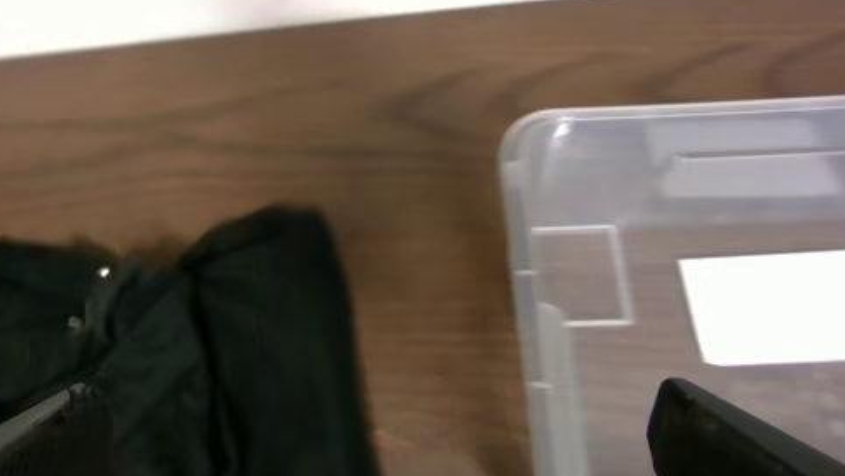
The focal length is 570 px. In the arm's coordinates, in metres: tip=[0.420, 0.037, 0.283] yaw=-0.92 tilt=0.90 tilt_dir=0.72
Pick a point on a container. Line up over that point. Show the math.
Container: pixel (715, 220)
Going straight down, the gripper lands at: (404, 457)
Error right in the image: about 0.218 m
Error up in the image: about 0.149 m
Image right, in the arm's axes = (cos(yaw), sin(yaw)) = (cos(-0.92), sin(-0.92)) = (0.606, -0.796)
Image up, in the arm's axes = (-sin(yaw), cos(yaw)) = (0.796, 0.606)
Move = error right * image right + error up * image up = 0.218 * (0.606, -0.796) + 0.149 * (0.796, 0.606) = (0.251, -0.083) m
Goal = tip + move = (0.420, 0.037) + (0.251, -0.083) = (0.671, -0.046) m
Distance to move = sqrt(0.251^2 + (-0.083)^2) = 0.264 m
Lined up before moving (within 0.02 m)? 0.264 >= 0.02, so no
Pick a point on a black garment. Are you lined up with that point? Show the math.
Black garment: pixel (208, 340)
Going straight down, the gripper lands at: (404, 457)
Error right in the image: about -0.117 m
Error up in the image: about 0.064 m
Image right, in the arm's axes = (cos(yaw), sin(yaw)) = (cos(-0.92), sin(-0.92)) = (0.606, -0.796)
Image up, in the arm's axes = (-sin(yaw), cos(yaw)) = (0.796, 0.606)
Move = error right * image right + error up * image up = -0.117 * (0.606, -0.796) + 0.064 * (0.796, 0.606) = (-0.020, 0.132) m
Goal = tip + move = (0.420, 0.037) + (-0.020, 0.132) = (0.400, 0.169) m
Distance to move = sqrt((-0.020)^2 + 0.132^2) = 0.134 m
Lined up (within 0.02 m)? 0.134 >= 0.02, so no
